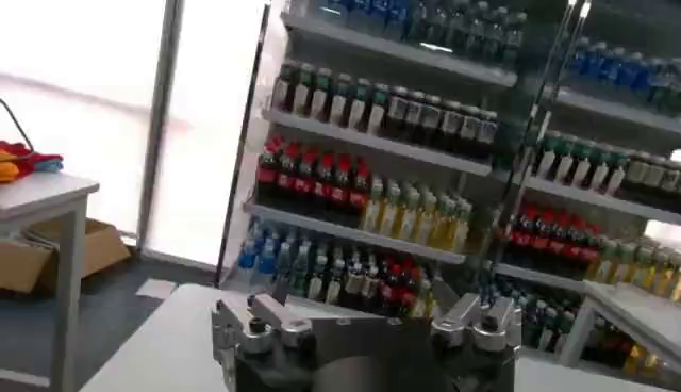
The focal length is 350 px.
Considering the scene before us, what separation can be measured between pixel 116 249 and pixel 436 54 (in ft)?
5.886

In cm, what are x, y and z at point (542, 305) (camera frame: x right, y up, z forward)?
(82.6, -43.0, 143.6)

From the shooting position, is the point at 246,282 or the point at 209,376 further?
the point at 246,282

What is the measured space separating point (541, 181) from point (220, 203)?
1575 millimetres

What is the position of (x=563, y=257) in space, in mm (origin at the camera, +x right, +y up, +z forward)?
(899, -230, 1413)

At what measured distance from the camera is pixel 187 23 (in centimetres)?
177.9

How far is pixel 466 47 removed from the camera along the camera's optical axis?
51.14 inches

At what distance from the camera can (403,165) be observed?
163.3cm

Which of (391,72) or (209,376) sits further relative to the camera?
(391,72)

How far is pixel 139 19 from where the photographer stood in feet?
5.831

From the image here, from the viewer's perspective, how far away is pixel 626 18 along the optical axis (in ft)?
4.206

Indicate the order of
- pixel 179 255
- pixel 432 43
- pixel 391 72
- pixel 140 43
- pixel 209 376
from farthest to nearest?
pixel 179 255
pixel 140 43
pixel 391 72
pixel 432 43
pixel 209 376

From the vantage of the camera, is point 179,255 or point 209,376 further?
point 179,255

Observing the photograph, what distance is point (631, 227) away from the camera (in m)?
1.724

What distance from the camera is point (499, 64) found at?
1.312 m

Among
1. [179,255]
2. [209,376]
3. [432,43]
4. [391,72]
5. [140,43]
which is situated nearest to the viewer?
[209,376]

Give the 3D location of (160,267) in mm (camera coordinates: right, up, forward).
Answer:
(-1037, -384, 1997)

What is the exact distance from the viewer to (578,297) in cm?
155.8

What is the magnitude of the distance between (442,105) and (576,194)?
62.2 centimetres

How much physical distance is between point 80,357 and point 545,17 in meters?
2.101

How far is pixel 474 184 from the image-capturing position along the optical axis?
1.562 meters

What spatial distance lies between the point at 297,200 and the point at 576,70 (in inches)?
46.30

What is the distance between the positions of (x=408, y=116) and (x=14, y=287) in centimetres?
179.1
